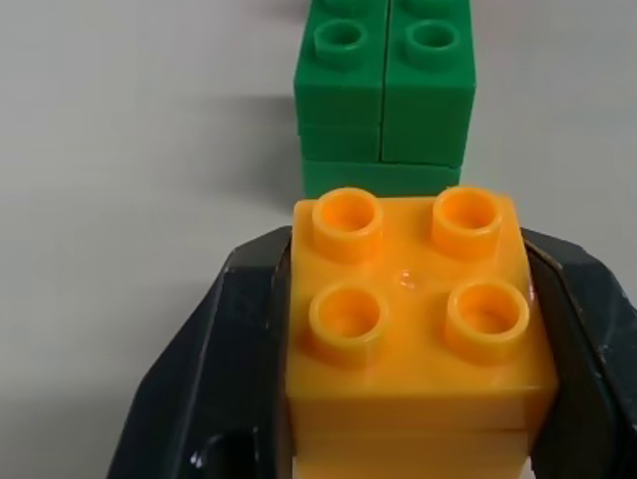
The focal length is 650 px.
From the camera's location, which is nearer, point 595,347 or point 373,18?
point 595,347

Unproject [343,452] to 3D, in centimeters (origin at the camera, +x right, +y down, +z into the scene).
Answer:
(0.3, 2.6, 8.1)

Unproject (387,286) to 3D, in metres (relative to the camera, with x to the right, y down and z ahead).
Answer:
(0.009, 0.006, 0.080)

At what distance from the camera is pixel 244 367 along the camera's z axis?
6.6 cm

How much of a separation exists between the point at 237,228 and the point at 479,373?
72 mm

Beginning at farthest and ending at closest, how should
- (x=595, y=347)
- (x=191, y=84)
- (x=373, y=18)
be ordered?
(x=191, y=84) > (x=373, y=18) > (x=595, y=347)

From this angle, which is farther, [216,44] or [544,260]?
[216,44]

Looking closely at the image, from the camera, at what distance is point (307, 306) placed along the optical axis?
79mm

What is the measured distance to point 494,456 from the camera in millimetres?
81

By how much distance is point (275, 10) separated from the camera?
0.583ft

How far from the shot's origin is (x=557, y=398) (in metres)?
0.072

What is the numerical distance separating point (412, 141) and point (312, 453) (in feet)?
0.198

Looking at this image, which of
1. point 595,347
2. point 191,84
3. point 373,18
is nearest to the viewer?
point 595,347

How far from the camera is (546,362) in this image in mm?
72

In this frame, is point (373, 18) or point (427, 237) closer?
point (427, 237)

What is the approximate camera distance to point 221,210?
0.135 metres

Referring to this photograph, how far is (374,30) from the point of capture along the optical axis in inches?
4.65

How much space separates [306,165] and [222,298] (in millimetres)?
54

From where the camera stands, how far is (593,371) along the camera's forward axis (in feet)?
0.214

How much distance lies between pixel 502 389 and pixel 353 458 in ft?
0.076

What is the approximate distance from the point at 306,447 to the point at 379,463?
0.40 inches

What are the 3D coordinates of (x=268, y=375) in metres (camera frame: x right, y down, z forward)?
(-0.005, 0.014, 0.065)

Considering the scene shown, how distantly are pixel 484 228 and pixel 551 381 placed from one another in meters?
0.020
